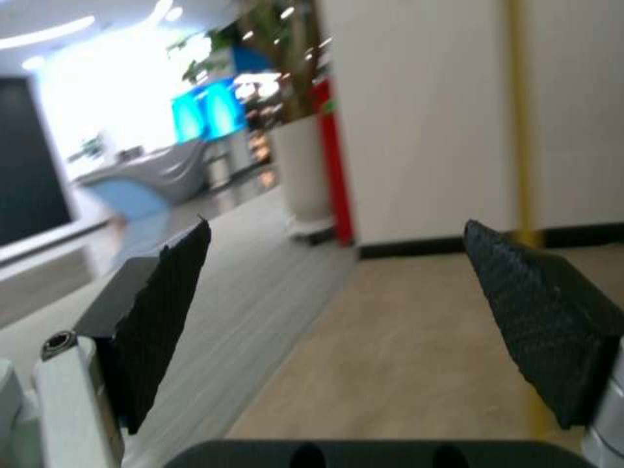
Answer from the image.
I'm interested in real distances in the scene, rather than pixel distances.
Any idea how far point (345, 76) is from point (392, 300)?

About 596 mm

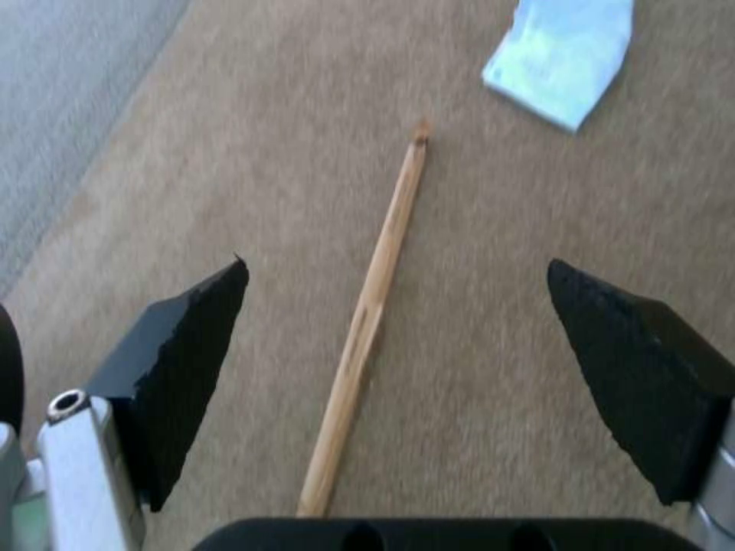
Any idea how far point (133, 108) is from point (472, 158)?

About 450 mm

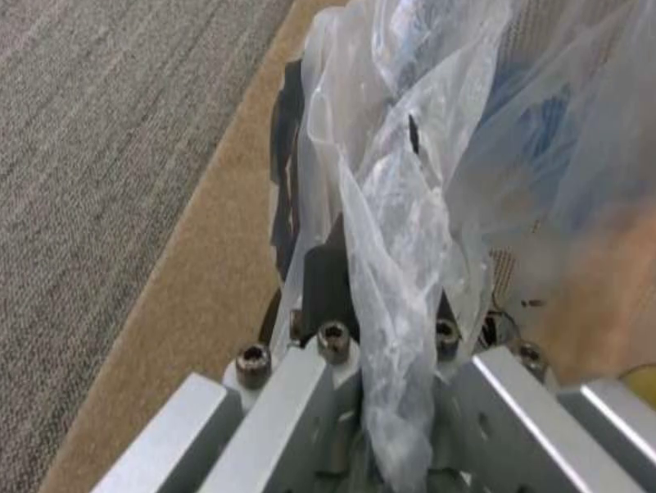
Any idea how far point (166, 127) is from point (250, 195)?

About 129 mm

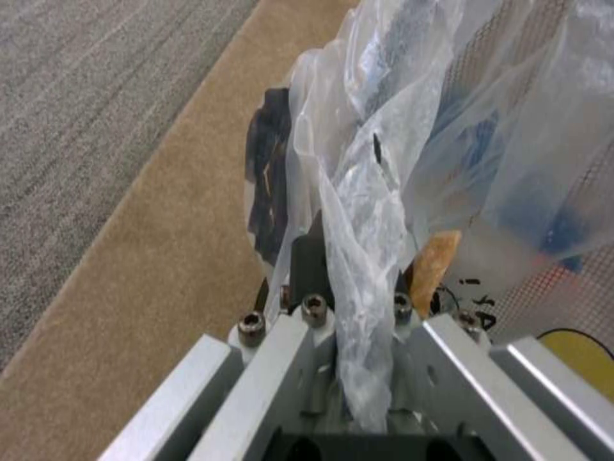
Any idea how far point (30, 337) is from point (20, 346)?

About 11 mm

